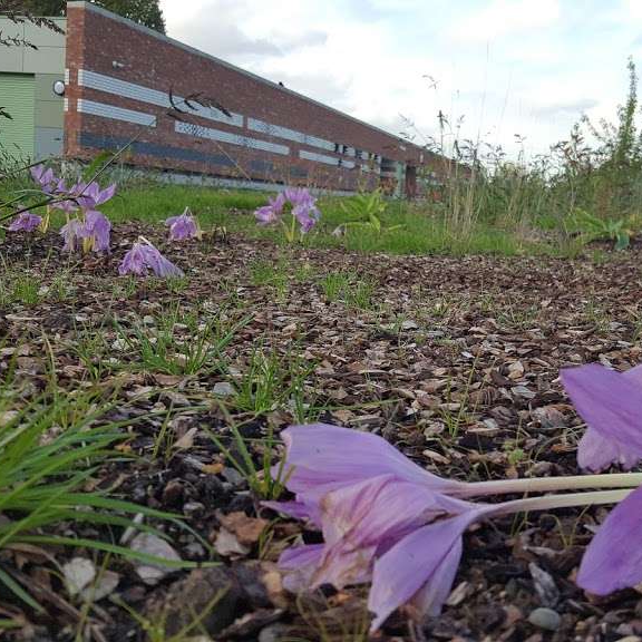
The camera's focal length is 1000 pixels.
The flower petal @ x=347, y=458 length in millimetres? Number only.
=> 47
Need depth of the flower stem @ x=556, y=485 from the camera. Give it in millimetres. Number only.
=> 273
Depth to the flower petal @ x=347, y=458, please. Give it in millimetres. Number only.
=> 262
